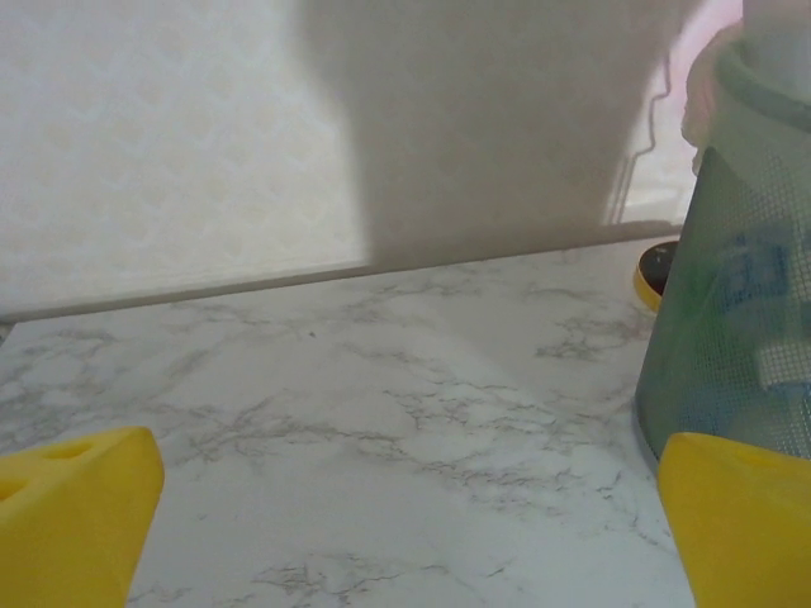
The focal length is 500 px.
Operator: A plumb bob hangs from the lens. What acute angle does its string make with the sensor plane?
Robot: 40°.
